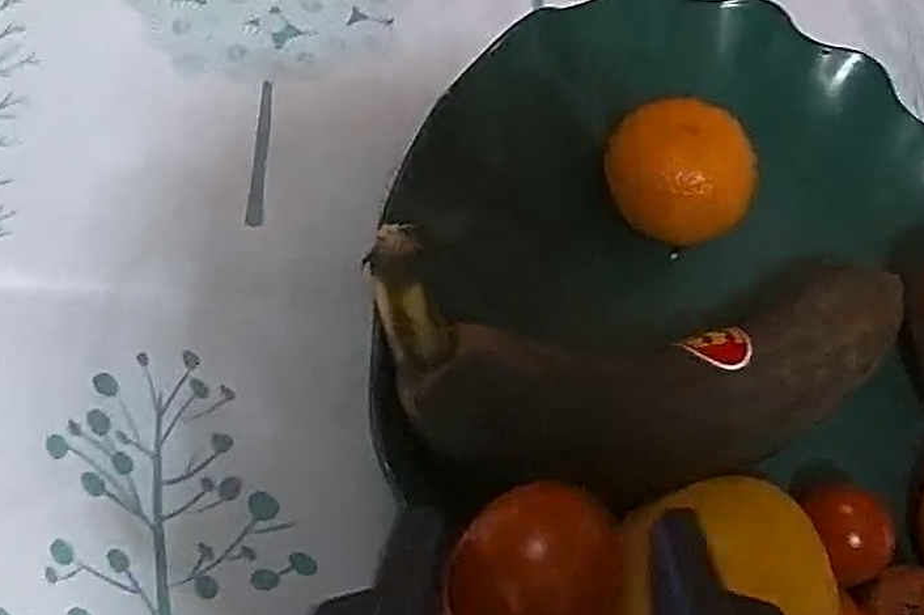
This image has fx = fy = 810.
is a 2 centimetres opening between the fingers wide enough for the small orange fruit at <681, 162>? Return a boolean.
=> false
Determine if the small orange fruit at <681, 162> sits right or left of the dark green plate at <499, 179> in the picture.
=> right
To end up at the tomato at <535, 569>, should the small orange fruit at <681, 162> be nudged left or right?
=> left
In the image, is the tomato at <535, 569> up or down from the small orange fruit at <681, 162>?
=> down
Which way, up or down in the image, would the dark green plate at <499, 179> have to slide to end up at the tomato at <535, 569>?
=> down
